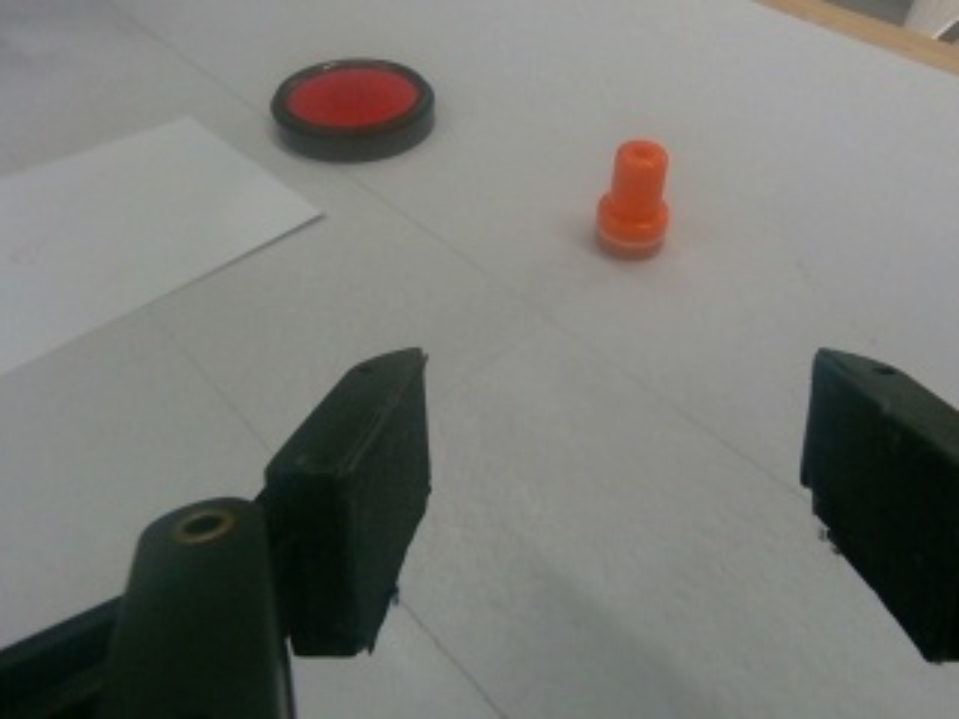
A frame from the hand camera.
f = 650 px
approx. length of the orange cap (meters) = 0.039
breadth of the orange cap (meters) = 0.020
the white paper distance from lens (meters) = 0.230
